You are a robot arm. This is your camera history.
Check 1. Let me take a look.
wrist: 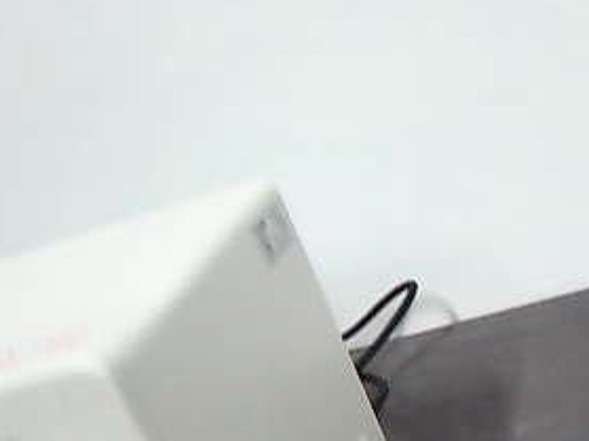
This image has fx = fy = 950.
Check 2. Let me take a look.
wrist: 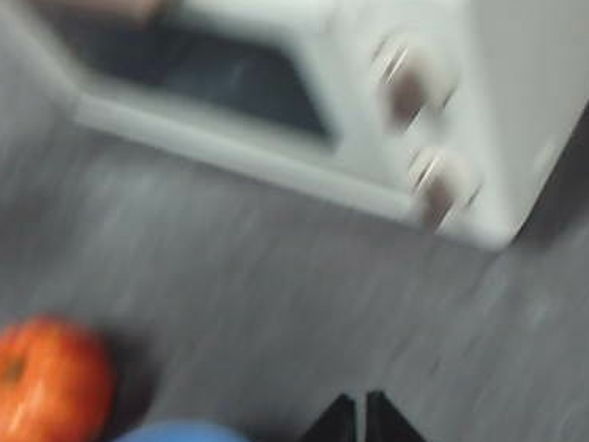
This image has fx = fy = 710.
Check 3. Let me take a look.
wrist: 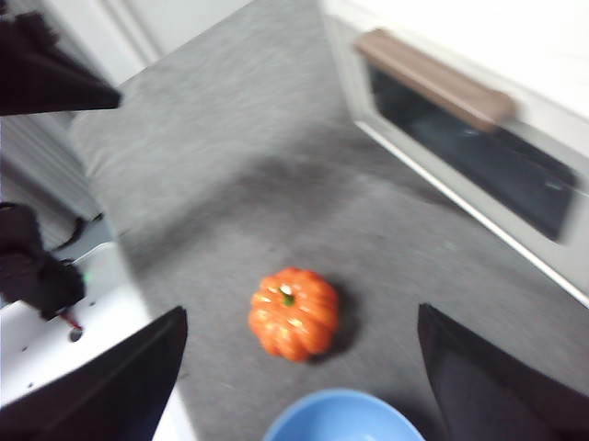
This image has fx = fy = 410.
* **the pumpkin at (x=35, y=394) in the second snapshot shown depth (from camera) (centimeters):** 39.7
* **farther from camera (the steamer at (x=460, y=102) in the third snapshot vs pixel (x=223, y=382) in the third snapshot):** pixel (x=223, y=382) in the third snapshot
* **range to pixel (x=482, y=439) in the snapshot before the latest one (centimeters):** 35.0
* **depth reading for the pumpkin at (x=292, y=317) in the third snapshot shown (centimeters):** 36.5
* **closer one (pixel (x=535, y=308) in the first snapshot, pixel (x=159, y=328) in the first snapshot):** pixel (x=159, y=328) in the first snapshot
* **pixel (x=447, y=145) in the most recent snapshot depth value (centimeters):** 35.8
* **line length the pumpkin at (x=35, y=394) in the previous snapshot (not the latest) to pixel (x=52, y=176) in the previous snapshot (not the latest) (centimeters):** 22.3
